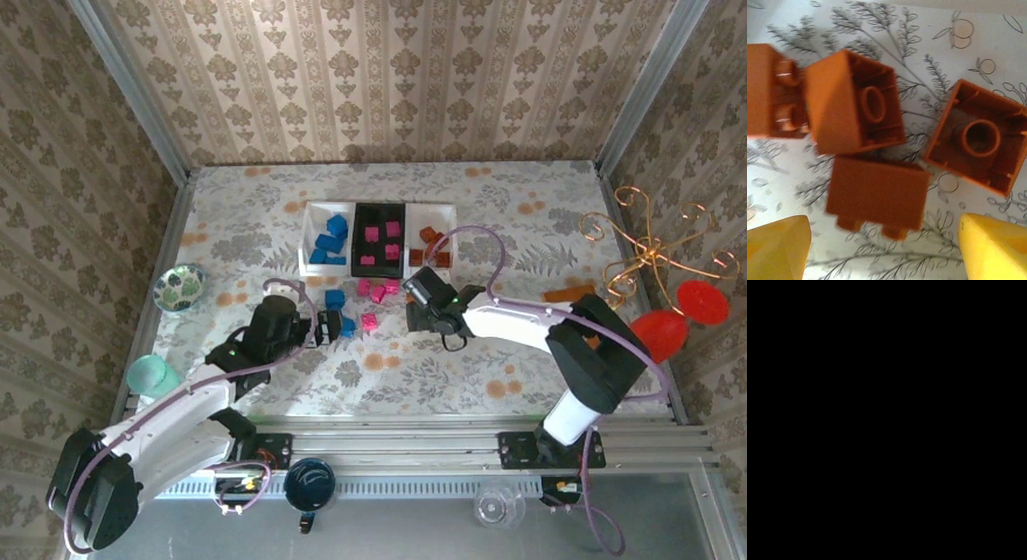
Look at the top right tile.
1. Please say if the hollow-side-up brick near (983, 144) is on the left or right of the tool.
Right.
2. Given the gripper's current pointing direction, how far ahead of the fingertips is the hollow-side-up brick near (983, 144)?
0.8 centimetres.
